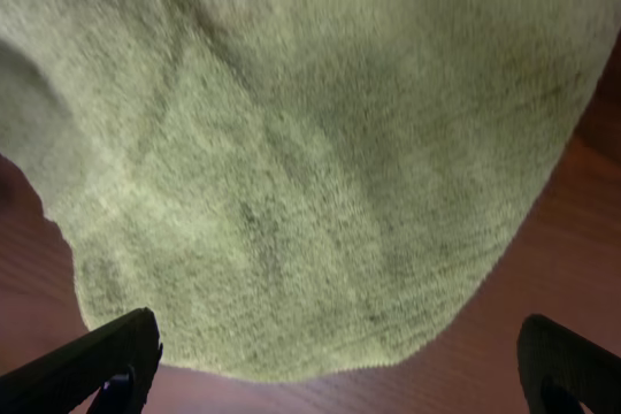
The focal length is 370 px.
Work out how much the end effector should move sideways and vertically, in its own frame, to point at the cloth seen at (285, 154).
Left: 21 millimetres, up: 25 millimetres
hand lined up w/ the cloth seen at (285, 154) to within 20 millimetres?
No
